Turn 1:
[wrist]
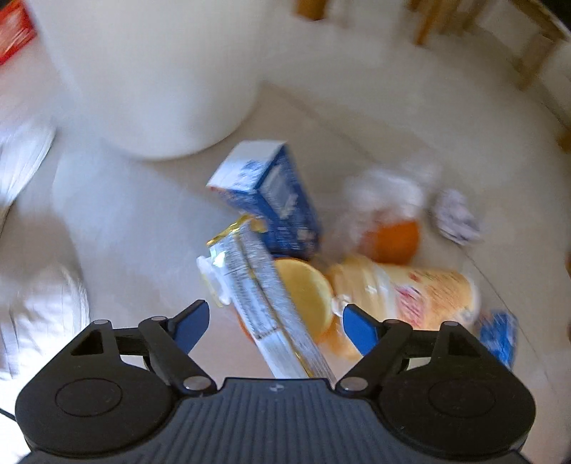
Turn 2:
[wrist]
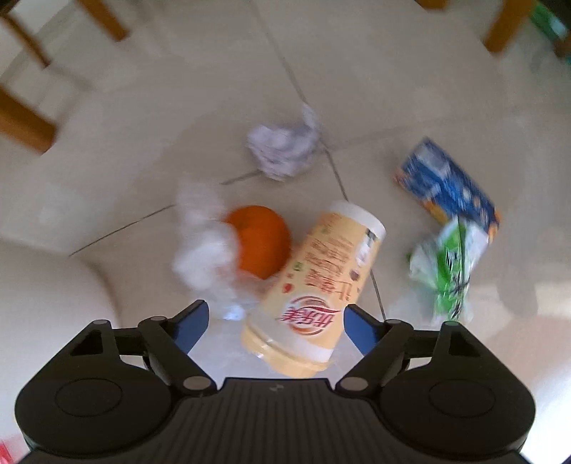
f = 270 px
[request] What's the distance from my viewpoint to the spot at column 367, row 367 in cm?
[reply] The camera sees the spot at column 367, row 367 at a depth of 6.4 cm.
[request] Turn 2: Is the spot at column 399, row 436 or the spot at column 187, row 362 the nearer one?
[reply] The nearer to the camera, of the spot at column 399, row 436 and the spot at column 187, row 362, is the spot at column 399, row 436.
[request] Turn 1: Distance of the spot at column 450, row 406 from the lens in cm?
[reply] The camera sees the spot at column 450, row 406 at a depth of 4.2 cm.
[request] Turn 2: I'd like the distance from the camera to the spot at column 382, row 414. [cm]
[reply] The scene depth at the spot at column 382, row 414 is 4.6 cm.
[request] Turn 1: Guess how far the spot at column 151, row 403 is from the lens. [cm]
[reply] The spot at column 151, row 403 appears at a camera distance of 4.5 cm.
